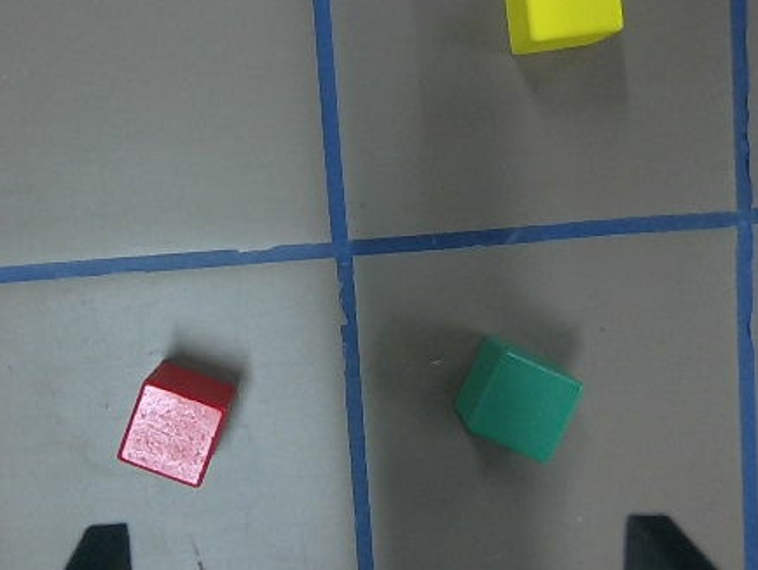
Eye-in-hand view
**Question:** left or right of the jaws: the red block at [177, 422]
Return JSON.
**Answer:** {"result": "left"}

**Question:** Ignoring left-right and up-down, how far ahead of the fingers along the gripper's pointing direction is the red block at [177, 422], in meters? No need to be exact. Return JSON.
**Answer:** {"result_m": 0.29}

